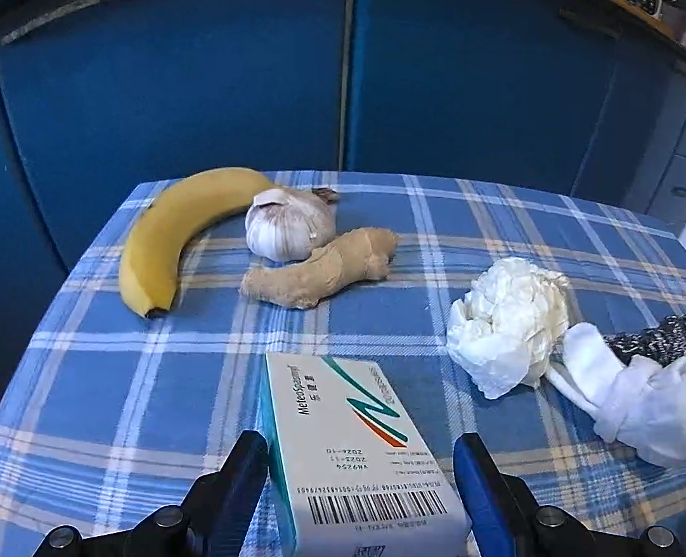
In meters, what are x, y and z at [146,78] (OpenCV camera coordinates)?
(-0.200, -0.212, 0.327)

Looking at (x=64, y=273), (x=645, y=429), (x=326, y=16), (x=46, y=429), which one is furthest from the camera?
(x=64, y=273)

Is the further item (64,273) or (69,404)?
(64,273)

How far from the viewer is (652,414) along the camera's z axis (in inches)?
4.63

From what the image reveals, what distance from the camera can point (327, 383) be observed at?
13.5 cm

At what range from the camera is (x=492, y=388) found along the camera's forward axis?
15.9 cm

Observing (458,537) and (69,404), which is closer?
(458,537)

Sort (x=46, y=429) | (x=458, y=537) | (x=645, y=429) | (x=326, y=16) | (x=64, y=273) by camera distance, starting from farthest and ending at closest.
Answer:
1. (x=64, y=273)
2. (x=326, y=16)
3. (x=46, y=429)
4. (x=645, y=429)
5. (x=458, y=537)

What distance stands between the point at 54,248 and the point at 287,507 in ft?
1.560

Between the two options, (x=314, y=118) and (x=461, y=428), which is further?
(x=314, y=118)

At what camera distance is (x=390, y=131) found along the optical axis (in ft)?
1.542

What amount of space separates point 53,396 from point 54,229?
31.8 cm

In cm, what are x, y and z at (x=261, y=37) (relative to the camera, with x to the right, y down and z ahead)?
(-8.6, -25.3, 34.5)

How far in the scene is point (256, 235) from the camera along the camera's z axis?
0.738ft

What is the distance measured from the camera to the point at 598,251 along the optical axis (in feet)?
0.875

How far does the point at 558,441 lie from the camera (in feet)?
0.491

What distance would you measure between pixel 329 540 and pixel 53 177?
0.457m

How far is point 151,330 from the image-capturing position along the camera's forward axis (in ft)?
0.645

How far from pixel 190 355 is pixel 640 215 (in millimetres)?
440

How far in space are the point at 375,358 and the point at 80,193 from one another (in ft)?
1.296

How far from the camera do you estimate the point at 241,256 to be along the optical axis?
0.243 m

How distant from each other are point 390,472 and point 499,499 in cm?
3.3

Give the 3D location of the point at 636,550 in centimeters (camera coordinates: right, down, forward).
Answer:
(6.3, 5.5, 5.0)
